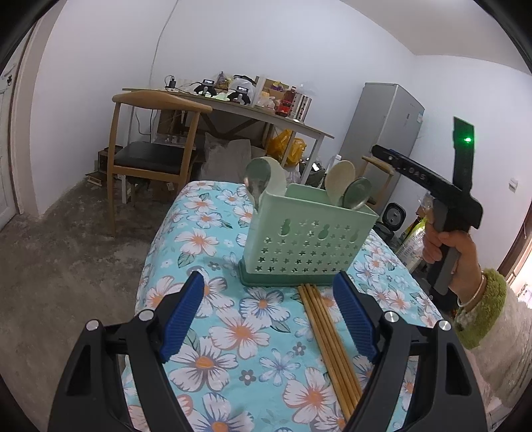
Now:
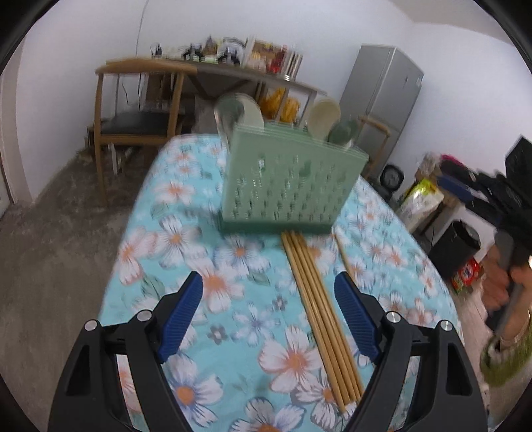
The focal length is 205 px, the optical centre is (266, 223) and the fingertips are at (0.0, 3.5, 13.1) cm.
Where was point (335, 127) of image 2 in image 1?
[350, 185]
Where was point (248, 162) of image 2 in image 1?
[275, 224]
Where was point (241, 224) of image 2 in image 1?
[262, 277]
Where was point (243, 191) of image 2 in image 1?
[267, 249]
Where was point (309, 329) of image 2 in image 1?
[324, 370]
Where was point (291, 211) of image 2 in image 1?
[308, 266]
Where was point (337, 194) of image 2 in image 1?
[349, 250]
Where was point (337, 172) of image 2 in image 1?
[350, 231]
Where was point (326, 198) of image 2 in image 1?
[339, 254]
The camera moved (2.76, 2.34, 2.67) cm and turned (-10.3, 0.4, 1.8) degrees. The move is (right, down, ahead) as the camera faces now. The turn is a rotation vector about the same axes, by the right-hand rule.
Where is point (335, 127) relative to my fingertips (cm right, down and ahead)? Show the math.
Same point in image 1: (350, 185)
Lens distortion: too large to triangulate
Estimated depth ≈ 25.4 cm
Right of the camera ≈ 9.9 cm
Down from the camera ≈ -13.6 cm
Offset = (right, down, depth) − fingertips = (9.9, -13.6, 25.4) − (0.0, 3.5, 13.1) = (9.9, -17.1, 12.3) cm
If I closed now, would that point be between the fingertips? no
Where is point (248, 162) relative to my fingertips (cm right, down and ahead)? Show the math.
Same point in image 1: (275, 224)
Lens distortion: small
Corrected for the turn = (275, 224) rotated by (10.3, -0.4, -1.8) degrees = (273, 187)
Shift in x = 273 − 248 = 25 px
Pixels from centre = 273 − 266 = 7 px
Depth = (focal length × move right − pixels from centre × move ahead) ÷ shift = (205 × 2.76 − 7 × 2.67) ÷ 25 = (565.8 − 18.69) ÷ 25 = 547.11 ÷ 25 = 21.9 cm
Right of the camera ≈ -1.9 cm
Down from the camera ≈ -6.8 cm
Offset = (right, down, depth) − fingertips = (-1.9, -6.8, 21.9) − (0.0, 3.5, 13.1) = (-1.9, -10.3, 8.8) cm
If I closed now, would that point be between the fingertips? no
